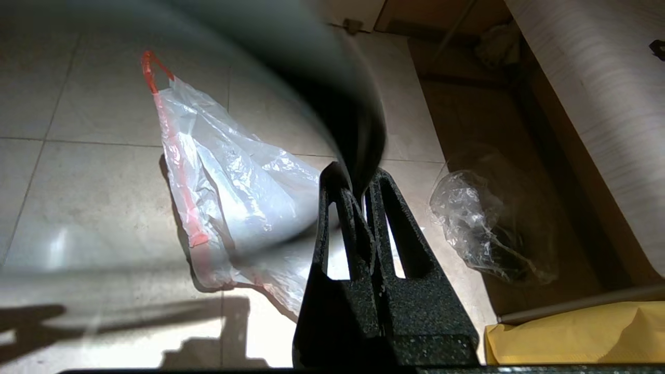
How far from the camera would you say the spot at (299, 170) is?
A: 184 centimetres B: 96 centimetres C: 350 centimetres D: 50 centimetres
D
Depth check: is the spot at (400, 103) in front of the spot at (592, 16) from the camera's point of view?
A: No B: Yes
A
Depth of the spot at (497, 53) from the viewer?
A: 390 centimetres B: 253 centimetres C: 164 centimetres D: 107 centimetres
D
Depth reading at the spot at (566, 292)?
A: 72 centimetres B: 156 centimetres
A
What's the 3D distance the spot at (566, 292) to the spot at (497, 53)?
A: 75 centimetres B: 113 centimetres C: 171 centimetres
A
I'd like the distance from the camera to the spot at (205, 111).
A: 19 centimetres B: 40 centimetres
B
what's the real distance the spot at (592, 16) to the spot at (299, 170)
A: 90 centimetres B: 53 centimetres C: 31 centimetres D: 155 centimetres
B
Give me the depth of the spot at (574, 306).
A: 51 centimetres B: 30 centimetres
A
